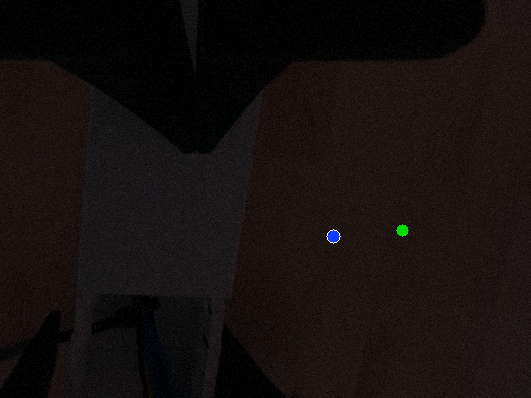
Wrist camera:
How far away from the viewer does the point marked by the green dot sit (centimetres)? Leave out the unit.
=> 17.5
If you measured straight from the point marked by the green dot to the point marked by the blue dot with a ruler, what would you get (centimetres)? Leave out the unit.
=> 3.6
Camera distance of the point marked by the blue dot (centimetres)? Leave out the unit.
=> 16.4
